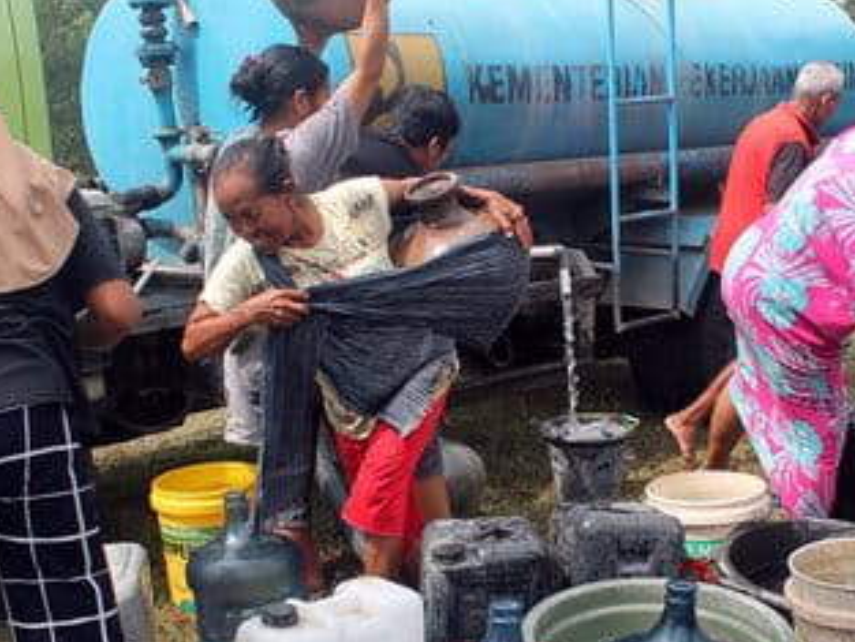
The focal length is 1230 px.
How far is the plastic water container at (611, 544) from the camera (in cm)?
350.6
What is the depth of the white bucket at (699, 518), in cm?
388.7
